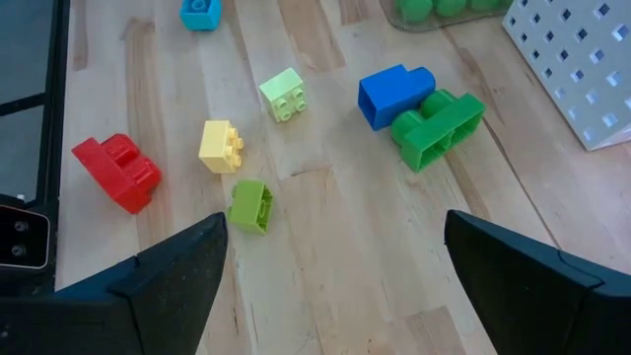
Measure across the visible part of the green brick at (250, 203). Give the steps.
Actual span ≈ 3.6 cm
Opposite edges: (245, 230), (255, 180)
Span in the image = √((255 - 245)² + (230 - 180)²) = 51 px
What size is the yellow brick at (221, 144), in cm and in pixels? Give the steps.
Actual span ≈ 4.2 cm
Opposite edges: (221, 120), (221, 173)
Span in the image = 173 - 120 = 53 px
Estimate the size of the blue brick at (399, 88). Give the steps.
Actual span ≈ 6.1 cm
Opposite edges: (362, 110), (429, 71)
Span in the image = √((429 - 362)² + (110 - 71)²) = 78 px
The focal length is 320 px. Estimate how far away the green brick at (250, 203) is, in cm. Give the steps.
Depth = focal length · actual span / span in the image = 320 · 3.6 / 51 = 22.6 cm
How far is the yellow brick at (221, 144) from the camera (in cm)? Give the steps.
Depth = focal length · actual span / span in the image = 320 · 4.2 / 53 = 25.4 cm
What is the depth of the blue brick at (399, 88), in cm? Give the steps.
Depth = focal length · actual span / span in the image = 320 · 6.1 / 78 = 25.0 cm
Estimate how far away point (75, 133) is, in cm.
29.8
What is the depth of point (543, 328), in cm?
6.8
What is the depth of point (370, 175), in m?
0.26
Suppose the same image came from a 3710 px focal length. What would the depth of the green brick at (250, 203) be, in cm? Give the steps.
Depth = focal length · actual span / span in the image = 3710 · 3.6 / 51 = 261.9 cm
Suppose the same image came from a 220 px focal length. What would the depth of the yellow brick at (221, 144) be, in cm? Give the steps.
Depth = focal length · actual span / span in the image = 220 · 4.2 / 53 = 17.4 cm
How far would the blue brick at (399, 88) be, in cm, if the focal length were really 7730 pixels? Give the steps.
Depth = focal length · actual span / span in the image = 7730 · 6.1 / 78 = 604.5 cm
